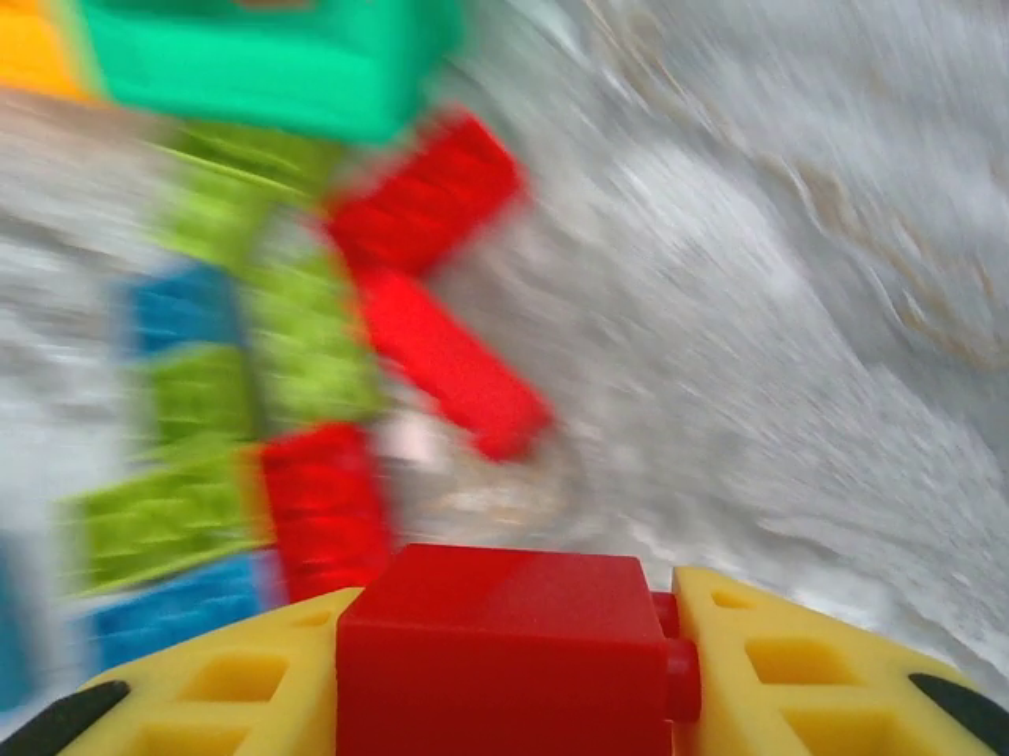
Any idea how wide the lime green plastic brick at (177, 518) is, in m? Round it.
0.03 meters.
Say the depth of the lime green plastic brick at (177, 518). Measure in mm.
188 millimeters.
